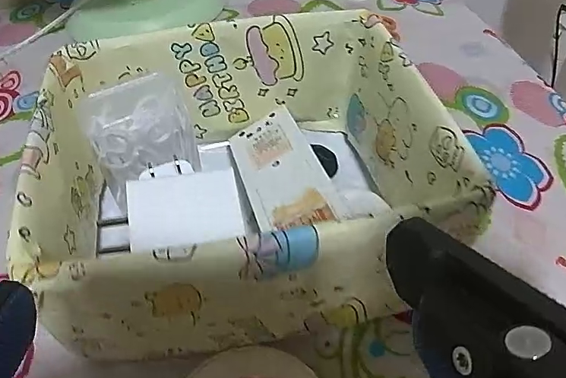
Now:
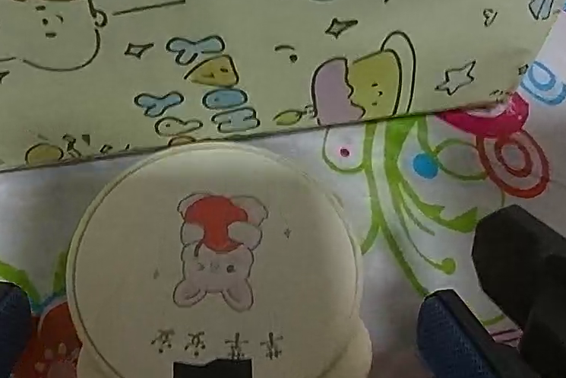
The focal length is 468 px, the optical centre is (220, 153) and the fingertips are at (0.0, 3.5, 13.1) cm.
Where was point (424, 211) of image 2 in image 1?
out of view
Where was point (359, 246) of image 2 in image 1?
out of view
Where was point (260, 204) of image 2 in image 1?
out of view
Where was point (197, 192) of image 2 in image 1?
[242, 377]
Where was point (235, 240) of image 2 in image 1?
out of view
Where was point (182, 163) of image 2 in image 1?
[232, 360]
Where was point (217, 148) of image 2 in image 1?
[251, 351]
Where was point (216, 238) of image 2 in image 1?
out of view
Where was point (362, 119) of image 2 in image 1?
[336, 328]
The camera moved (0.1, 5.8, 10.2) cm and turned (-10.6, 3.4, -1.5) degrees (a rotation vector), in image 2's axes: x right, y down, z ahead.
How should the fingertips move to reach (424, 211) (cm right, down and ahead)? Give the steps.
In image 1: out of view, so can't triangulate
Depth by eye ≈ 12.7 cm
Right of the camera ≈ 6.0 cm
Down from the camera ≈ 1.7 cm
Offset = (right, down, depth) − fingertips = (6.0, 1.7, 12.7) − (0.0, 3.5, 13.1) = (6.0, -1.8, -0.4) cm
Between the fingers? no
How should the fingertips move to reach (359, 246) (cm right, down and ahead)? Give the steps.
In image 1: out of view, so can't triangulate
Depth by eye ≈ 12.2 cm
Right of the camera ≈ 3.8 cm
Down from the camera ≈ 2.5 cm
Offset = (right, down, depth) − fingertips = (3.8, 2.5, 12.2) − (0.0, 3.5, 13.1) = (3.8, -1.0, -0.9) cm
Between the fingers? maybe
